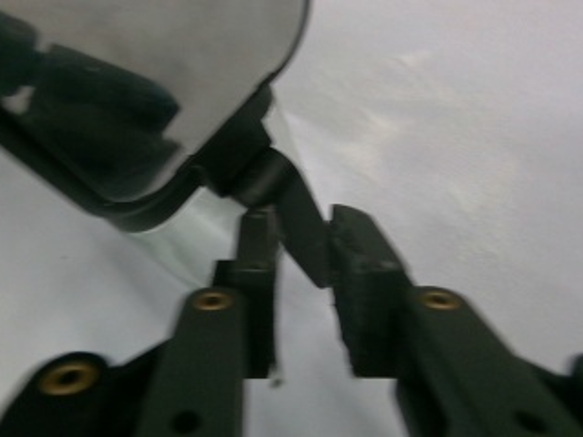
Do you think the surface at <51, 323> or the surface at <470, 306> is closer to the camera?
From the camera's viewpoint, the closer of the surface at <51, 323> and the surface at <470, 306> is the surface at <470, 306>.
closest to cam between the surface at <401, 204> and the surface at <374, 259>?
Comparing the surface at <401, 204> and the surface at <374, 259>, the smaller distance from the camera belongs to the surface at <374, 259>.
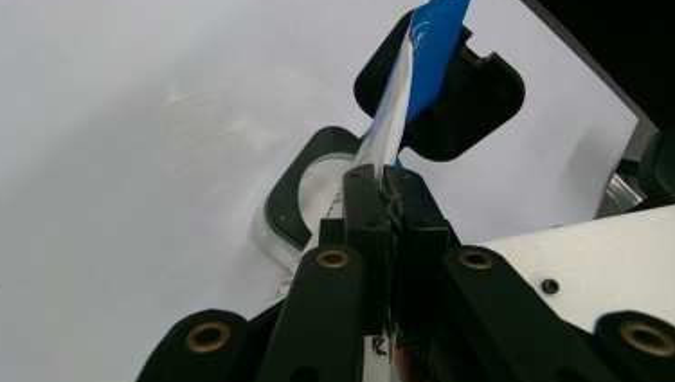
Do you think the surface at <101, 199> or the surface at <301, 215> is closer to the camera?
From the camera's viewpoint, the closer of the surface at <101, 199> and the surface at <301, 215> is the surface at <301, 215>.
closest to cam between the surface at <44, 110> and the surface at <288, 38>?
Comparing the surface at <44, 110> and the surface at <288, 38>, the smaller distance from the camera belongs to the surface at <44, 110>.
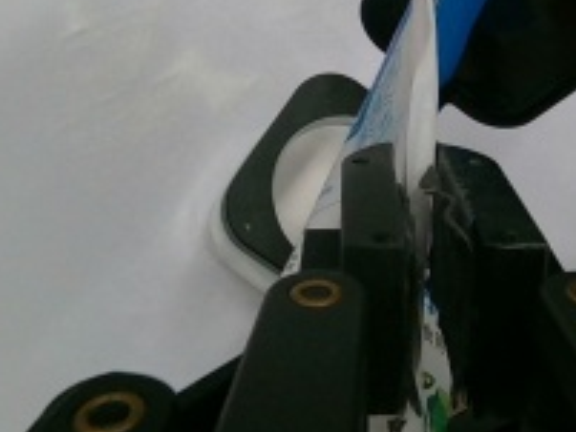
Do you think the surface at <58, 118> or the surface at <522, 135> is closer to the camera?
From the camera's viewpoint, the closer of the surface at <58, 118> and the surface at <522, 135> is the surface at <58, 118>.
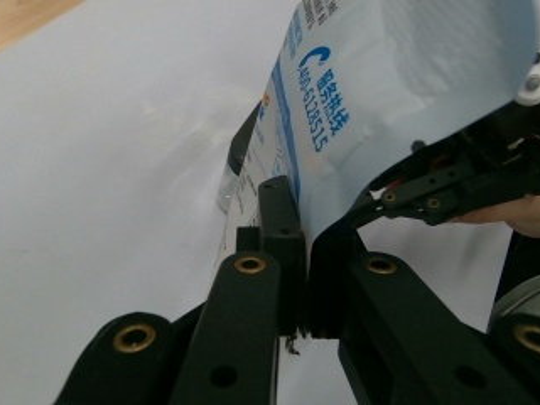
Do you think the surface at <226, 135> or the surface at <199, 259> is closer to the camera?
From the camera's viewpoint, the closer of the surface at <226, 135> and the surface at <199, 259> is the surface at <199, 259>.
